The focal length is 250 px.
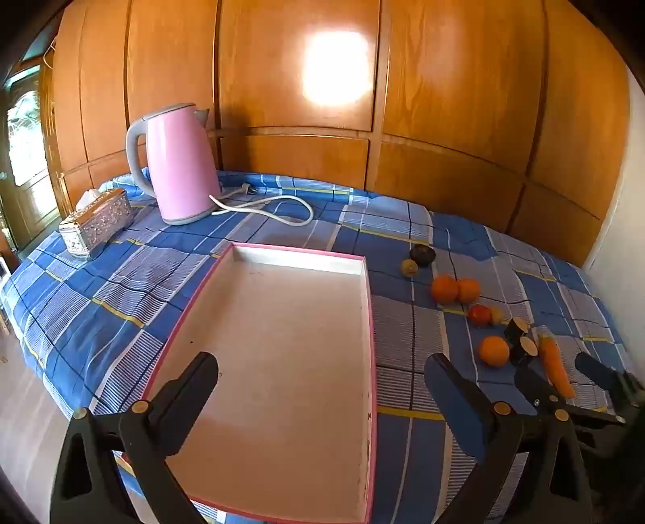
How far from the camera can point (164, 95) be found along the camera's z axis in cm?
44.5

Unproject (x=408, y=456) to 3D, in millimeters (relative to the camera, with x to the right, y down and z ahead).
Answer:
(75, 149, 162)

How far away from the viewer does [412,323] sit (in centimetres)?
28.3

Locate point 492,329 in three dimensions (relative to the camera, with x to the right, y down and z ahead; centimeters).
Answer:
(23.8, 6.6, 27.8)

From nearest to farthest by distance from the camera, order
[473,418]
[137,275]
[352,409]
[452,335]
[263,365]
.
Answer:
[473,418] < [352,409] < [263,365] < [452,335] < [137,275]

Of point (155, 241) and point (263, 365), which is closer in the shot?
point (263, 365)

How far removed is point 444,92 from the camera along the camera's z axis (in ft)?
1.157

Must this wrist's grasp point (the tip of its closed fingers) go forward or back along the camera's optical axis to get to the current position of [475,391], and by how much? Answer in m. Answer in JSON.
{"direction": "back", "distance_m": 0.060}

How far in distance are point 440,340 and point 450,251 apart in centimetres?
21.8

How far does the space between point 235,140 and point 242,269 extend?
39.4 cm

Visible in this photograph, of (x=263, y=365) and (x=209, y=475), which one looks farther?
(x=263, y=365)

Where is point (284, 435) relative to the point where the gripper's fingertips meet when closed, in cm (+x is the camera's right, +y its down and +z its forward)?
(-3.0, 9.2, 4.5)

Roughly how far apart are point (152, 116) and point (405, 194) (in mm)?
565

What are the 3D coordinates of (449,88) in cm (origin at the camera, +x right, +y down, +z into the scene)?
(26.6, -39.7, 34.4)

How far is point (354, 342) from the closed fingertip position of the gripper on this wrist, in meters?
0.131

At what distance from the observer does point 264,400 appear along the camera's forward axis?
0.649 feet

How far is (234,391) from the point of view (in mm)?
201

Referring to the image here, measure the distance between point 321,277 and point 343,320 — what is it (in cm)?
7.7

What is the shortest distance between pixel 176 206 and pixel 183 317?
0.306m

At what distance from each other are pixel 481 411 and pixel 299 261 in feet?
0.973

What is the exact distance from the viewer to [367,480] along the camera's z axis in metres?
0.133

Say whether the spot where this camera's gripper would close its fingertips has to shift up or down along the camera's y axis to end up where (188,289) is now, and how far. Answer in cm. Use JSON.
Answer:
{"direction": "up", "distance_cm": 2.4}

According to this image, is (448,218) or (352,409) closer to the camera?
(352,409)

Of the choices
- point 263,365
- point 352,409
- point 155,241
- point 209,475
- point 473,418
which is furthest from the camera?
point 155,241

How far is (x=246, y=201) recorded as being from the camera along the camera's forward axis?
0.519m

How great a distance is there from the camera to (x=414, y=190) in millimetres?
516

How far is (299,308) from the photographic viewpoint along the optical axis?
0.286 m
